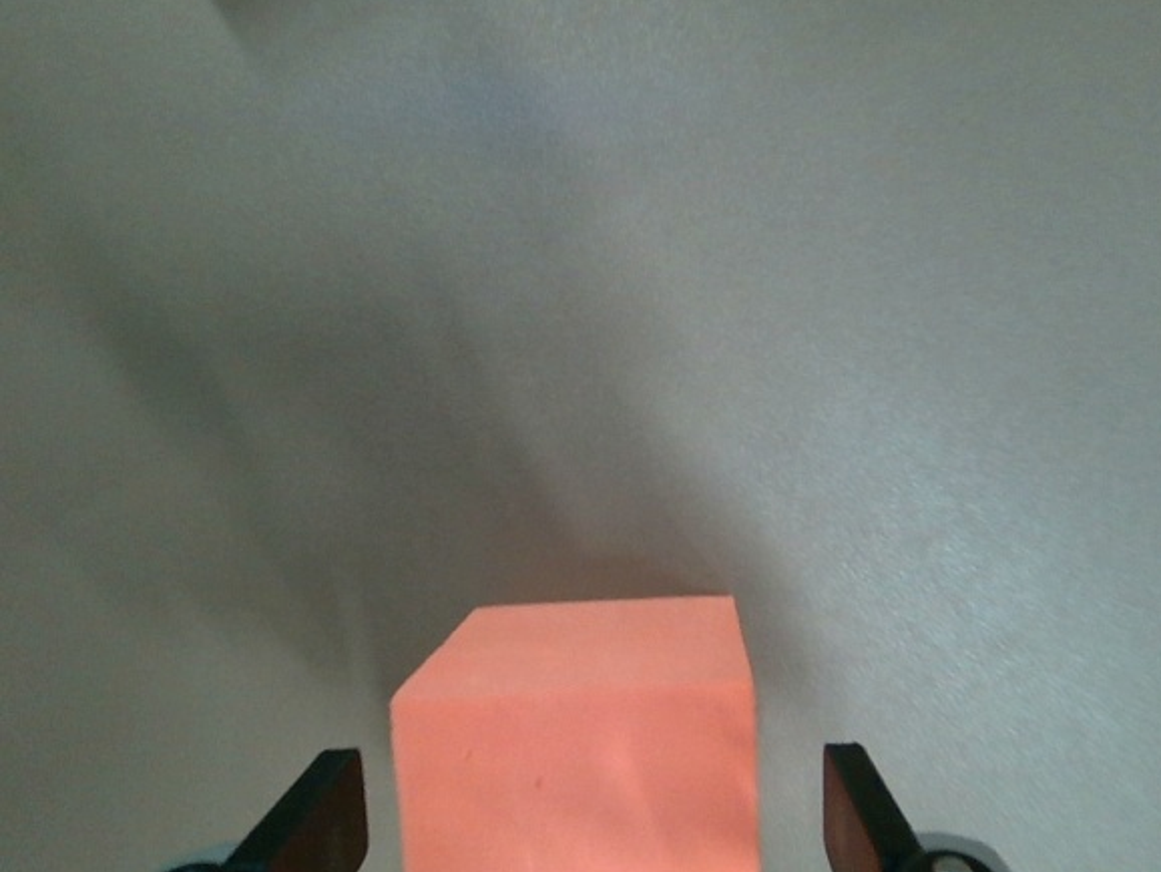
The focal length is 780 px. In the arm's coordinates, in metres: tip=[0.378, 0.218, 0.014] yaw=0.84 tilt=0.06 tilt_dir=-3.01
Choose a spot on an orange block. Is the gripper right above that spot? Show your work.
Orange block: at (577, 762)
Spot straight below the gripper: (596, 756)
Gap right in the image ~ 0.002 m
Gap up in the image ~ 0.015 m
Image right, in the arm's axes = (cos(yaw), sin(yaw)) = (cos(0.84), sin(0.84)) = (0.667, 0.745)
Image up, in the arm's axes = (-sin(yaw), cos(yaw)) = (-0.745, 0.667)
Move = gap right * image right + gap up * image up = 0.002 * (0.667, 0.745) + 0.015 * (-0.745, 0.667) = (-0.010, 0.011) m
New position = tip + move = (0.378, 0.218) + (-0.010, 0.011) = (0.368, 0.229) m
Distance to move = sqrt((-0.010)**2 + 0.011**2) = 0.015 m
Lined up (within 0.02 m)? 0.015 < 0.02, so yes
